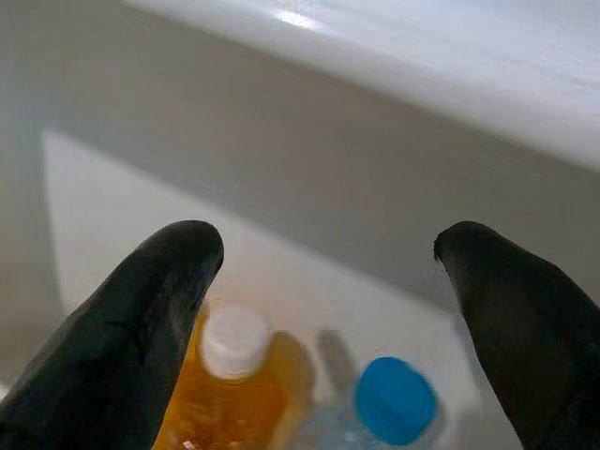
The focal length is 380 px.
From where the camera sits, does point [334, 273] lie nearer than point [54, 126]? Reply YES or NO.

NO

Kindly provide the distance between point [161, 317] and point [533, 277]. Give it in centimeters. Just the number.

7.0

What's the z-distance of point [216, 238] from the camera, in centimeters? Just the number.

9.7

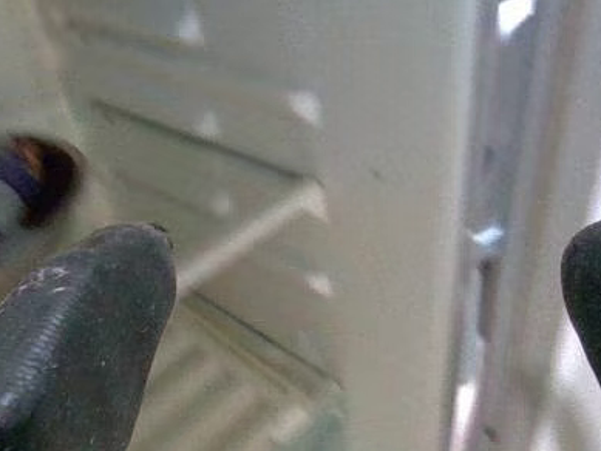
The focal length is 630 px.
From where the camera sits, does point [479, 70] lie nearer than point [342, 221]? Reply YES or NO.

YES

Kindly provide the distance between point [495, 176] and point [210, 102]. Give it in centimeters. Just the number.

18.2

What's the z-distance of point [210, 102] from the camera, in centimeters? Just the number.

38.5

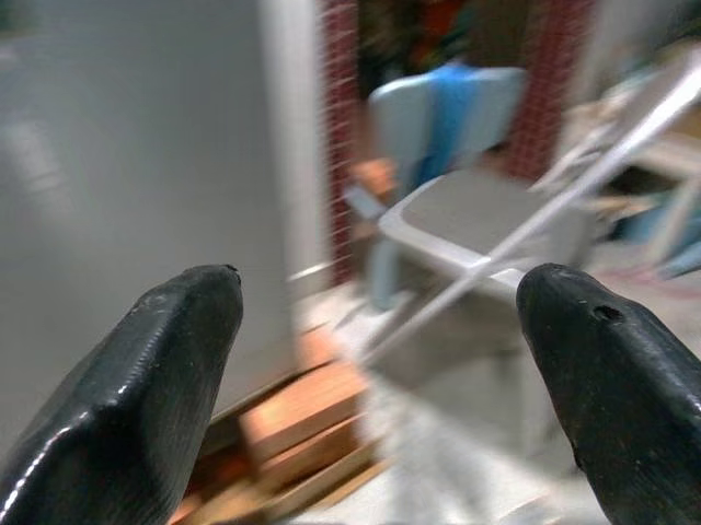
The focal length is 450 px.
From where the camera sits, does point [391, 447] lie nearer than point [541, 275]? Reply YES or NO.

NO

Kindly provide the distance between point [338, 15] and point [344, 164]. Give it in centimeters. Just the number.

32.4

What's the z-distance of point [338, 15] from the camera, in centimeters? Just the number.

90.0

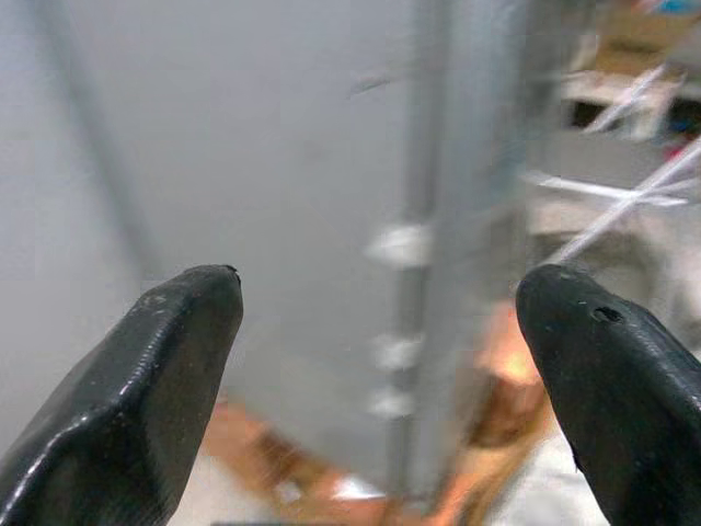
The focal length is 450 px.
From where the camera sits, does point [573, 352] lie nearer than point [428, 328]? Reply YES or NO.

YES

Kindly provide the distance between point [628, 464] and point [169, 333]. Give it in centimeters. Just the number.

7.2

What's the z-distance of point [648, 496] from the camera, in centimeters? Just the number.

6.3

